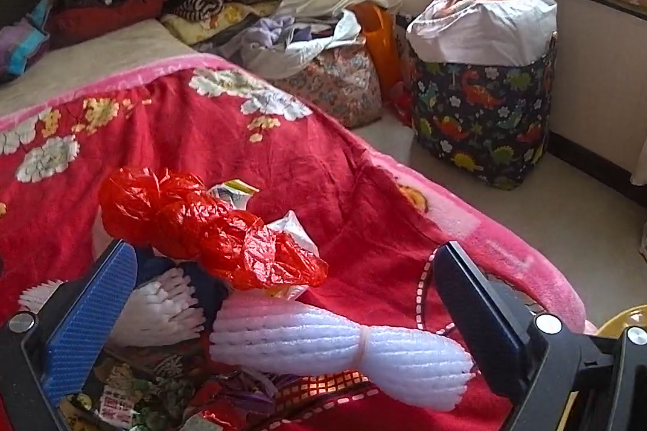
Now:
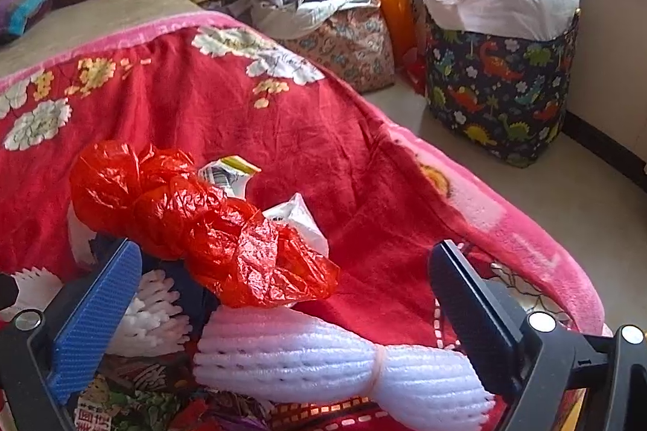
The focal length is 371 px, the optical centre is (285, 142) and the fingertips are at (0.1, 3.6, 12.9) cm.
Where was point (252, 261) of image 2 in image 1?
[256, 254]
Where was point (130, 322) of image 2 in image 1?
[155, 310]
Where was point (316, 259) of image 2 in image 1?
[308, 256]
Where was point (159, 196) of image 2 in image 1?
[178, 207]
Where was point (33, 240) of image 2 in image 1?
[54, 259]
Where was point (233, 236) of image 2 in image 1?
[239, 239]
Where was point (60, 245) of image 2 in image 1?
[81, 261]
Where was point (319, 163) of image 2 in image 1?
[309, 188]
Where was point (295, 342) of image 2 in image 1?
[292, 320]
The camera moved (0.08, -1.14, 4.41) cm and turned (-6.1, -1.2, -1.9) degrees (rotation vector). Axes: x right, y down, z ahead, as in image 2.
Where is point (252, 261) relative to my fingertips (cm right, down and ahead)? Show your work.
Same point in image 1: (256, 254)
Lens distortion: small
With the camera's turn undone = (256, 254) rotated by (6.1, 1.2, 1.9) degrees = (262, 211)
Shift in y = 211 - 261 = -50 px
Pixels from centre = 211 - 142 = 69 px
Depth = (focal length * move down - pixels from centre * move ahead) / shift = (371 * (-1.14) - 69 * 4.41) / (-50) = (-422.94 - 304.29) / (-50) = -727.23 / (-50) = 14.5 cm
Right of the camera: about -1.4 cm
Down from the camera: about 4.8 cm
From the fingertips = (right, down, depth) - fingertips = (-1.4, 4.8, 14.5) - (0.1, 3.6, 12.9) = (-1.5, 1.2, 1.6) cm
Between the fingers? maybe
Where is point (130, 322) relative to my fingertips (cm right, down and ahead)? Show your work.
Same point in image 1: (155, 310)
Lens distortion: too large to triangulate
Depth by eye: about 13.4 cm
Right of the camera: about -6.6 cm
Down from the camera: about 7.7 cm
From the fingertips = (right, down, depth) - fingertips = (-6.6, 7.7, 13.4) - (0.1, 3.6, 12.9) = (-6.7, 4.1, 0.5) cm
Between the fingers? no
